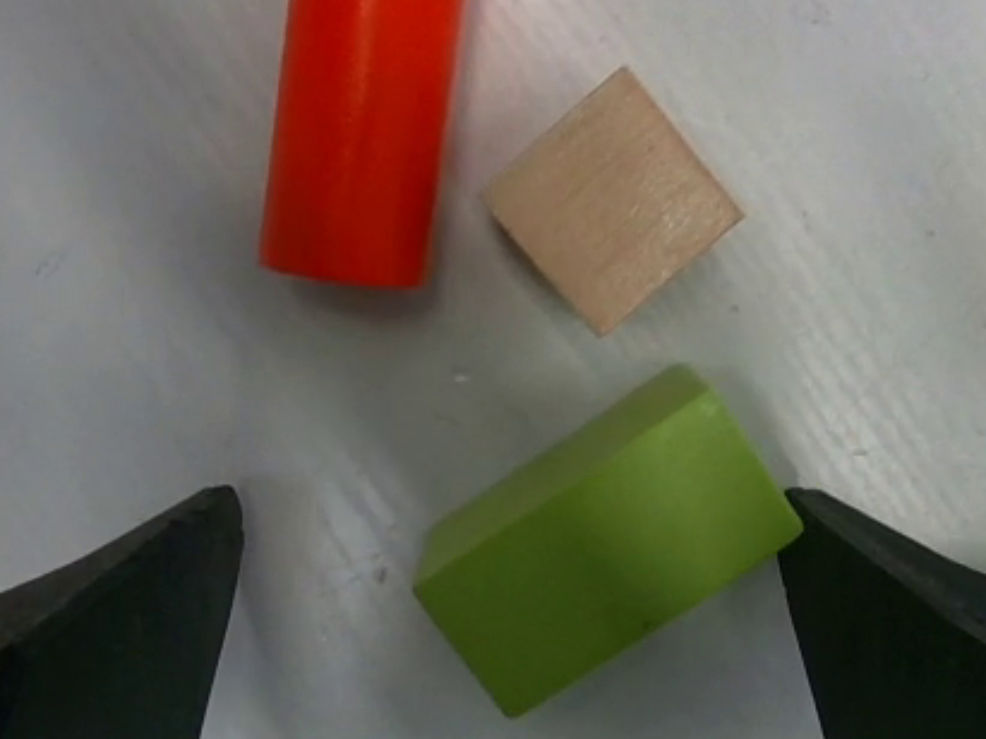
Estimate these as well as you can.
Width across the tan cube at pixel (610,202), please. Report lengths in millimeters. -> Best guess: 26 millimeters.
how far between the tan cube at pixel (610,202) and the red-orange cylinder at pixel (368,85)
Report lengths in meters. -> roughly 0.036 meters
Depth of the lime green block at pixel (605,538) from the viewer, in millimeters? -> It's 128 millimeters away.
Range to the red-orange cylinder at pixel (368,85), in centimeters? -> It's 12.5 centimeters away.
